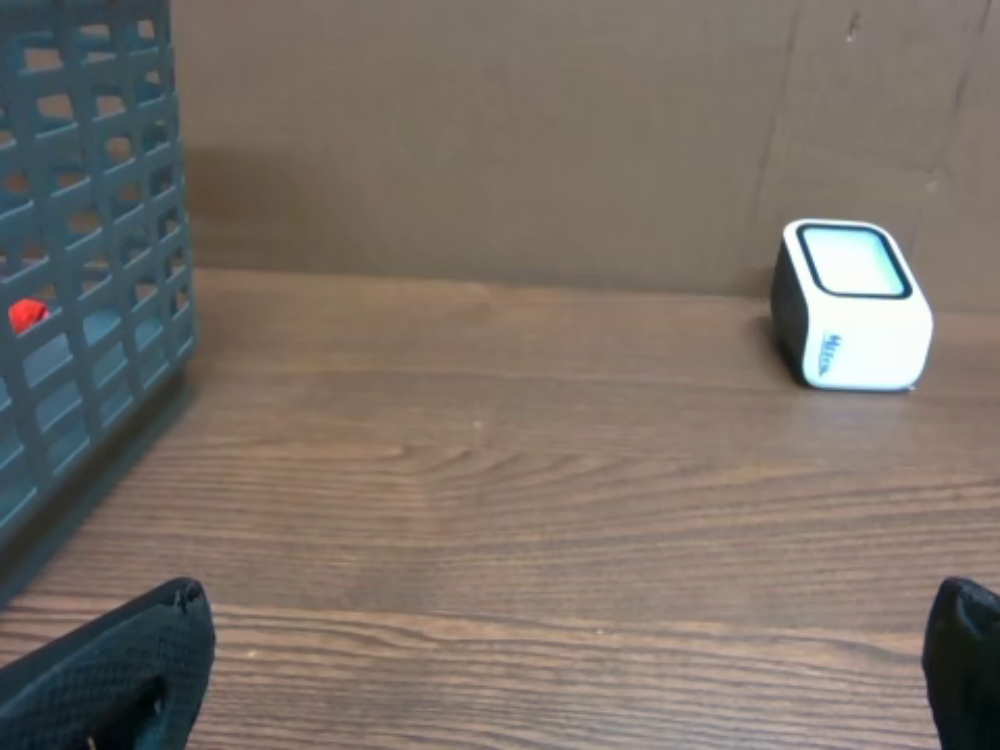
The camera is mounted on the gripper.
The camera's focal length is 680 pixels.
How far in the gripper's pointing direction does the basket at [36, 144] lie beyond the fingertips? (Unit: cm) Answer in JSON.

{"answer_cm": 19.2}

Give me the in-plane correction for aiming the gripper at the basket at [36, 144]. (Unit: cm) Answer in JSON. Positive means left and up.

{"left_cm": 19.6, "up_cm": 4.0}

